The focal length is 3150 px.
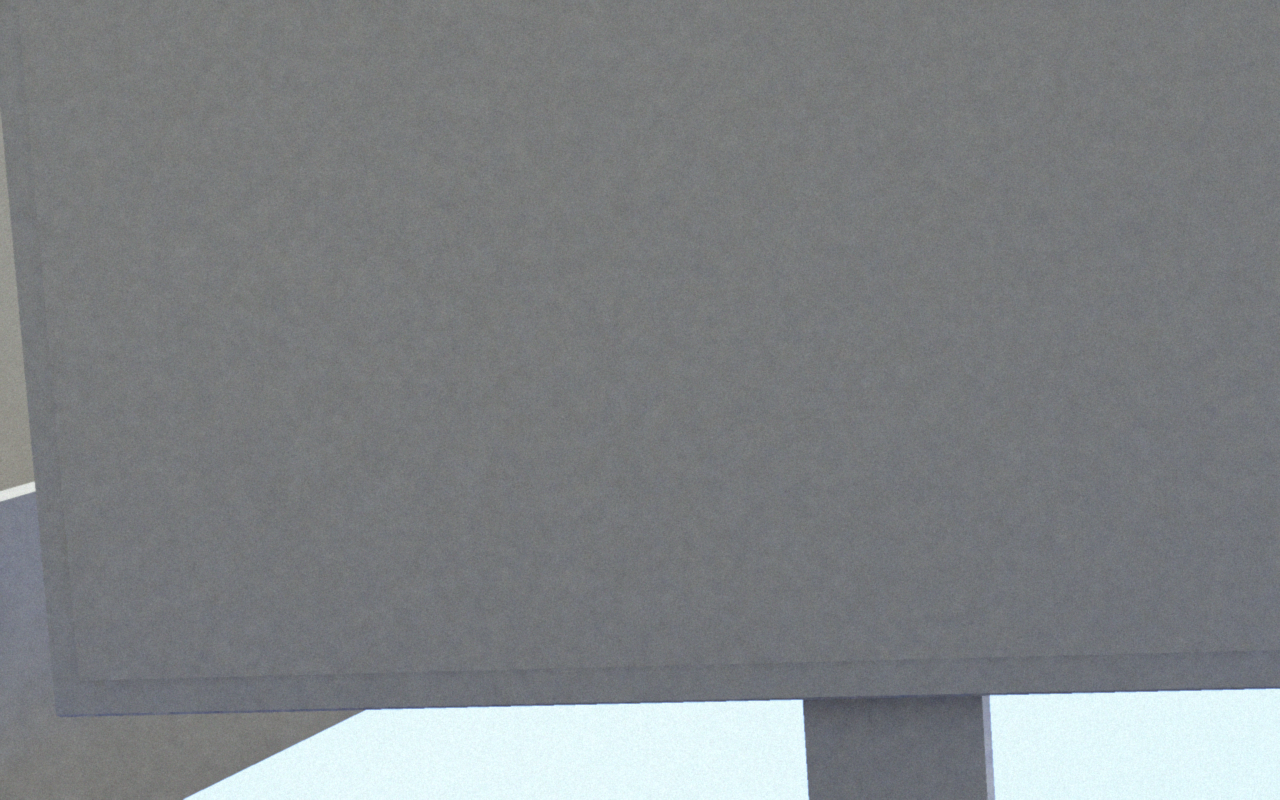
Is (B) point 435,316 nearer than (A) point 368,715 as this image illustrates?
Yes

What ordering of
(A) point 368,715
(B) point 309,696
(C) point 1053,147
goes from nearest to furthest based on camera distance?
(C) point 1053,147 < (B) point 309,696 < (A) point 368,715

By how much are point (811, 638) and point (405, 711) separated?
0.651 m

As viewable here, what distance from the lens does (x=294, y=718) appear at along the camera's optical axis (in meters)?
1.731

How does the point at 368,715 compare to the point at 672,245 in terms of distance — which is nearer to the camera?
the point at 672,245

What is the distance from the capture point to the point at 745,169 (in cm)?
93.7

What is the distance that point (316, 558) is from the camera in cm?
97.9

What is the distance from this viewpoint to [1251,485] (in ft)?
3.021

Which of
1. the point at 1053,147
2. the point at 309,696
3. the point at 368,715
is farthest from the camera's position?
the point at 368,715

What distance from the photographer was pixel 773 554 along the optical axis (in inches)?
37.44

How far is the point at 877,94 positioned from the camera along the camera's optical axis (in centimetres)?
92.7

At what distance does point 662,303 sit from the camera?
3.108 ft

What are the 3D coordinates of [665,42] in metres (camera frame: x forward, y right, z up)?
(0.937, 0.008, 0.106)

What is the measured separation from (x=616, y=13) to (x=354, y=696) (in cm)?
22.8

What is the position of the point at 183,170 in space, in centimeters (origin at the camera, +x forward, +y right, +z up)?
(97.1, -14.1, 7.1)

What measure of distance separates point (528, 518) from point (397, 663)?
0.207 ft

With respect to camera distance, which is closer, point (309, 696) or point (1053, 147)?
point (1053, 147)

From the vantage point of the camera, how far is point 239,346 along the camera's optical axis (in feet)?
3.198

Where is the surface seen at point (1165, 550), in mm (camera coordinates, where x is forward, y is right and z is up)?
(928, 155, -44)

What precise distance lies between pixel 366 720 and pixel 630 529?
0.628 meters

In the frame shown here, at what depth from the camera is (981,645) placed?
37.11 inches

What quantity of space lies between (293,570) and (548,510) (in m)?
0.084

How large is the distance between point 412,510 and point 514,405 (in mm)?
47
